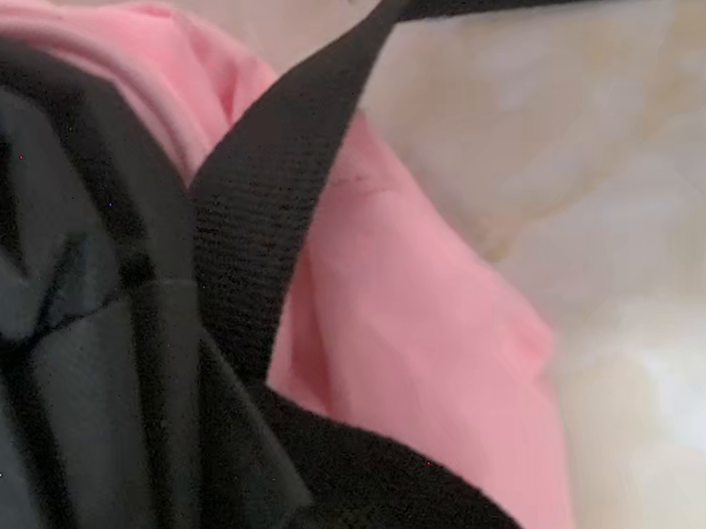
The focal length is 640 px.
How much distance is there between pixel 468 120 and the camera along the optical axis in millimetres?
167

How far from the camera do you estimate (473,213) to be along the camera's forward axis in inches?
6.55

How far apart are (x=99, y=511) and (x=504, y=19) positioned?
0.137 meters

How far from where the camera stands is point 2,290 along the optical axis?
84 mm

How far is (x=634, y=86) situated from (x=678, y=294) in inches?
1.68

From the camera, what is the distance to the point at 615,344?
0.530ft

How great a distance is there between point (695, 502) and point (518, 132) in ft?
0.275

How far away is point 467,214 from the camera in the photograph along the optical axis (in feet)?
0.547

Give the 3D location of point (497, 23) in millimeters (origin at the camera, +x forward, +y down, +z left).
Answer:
(168, -51, -30)

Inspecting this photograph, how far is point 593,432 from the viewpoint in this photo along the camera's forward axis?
0.530 ft

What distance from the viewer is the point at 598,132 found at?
0.536 feet

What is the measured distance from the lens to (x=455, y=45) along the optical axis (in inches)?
6.63

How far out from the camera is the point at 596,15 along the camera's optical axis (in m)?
0.165

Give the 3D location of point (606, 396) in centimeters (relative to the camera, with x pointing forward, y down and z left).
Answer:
(16.1, 2.8, -5.3)

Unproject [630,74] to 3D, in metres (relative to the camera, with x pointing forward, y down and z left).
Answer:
(0.163, -0.037, -0.055)

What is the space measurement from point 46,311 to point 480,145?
11.2cm
